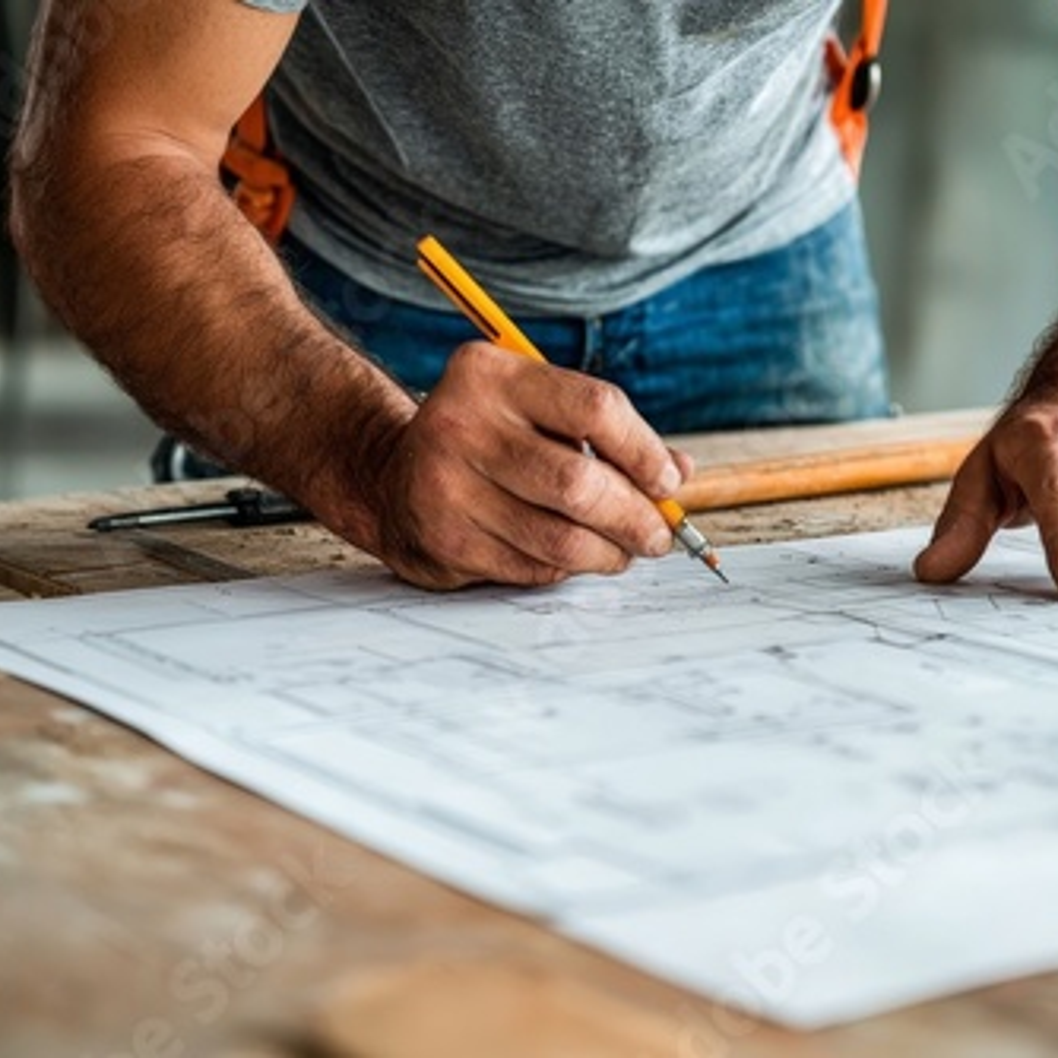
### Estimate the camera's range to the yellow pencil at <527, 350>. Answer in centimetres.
Estimated at 131.2 cm.

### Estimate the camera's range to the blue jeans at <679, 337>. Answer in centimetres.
Estimated at 176.8 cm.

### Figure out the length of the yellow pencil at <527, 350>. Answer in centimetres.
around 18.6 cm

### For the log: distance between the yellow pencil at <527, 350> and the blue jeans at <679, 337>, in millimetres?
461 mm

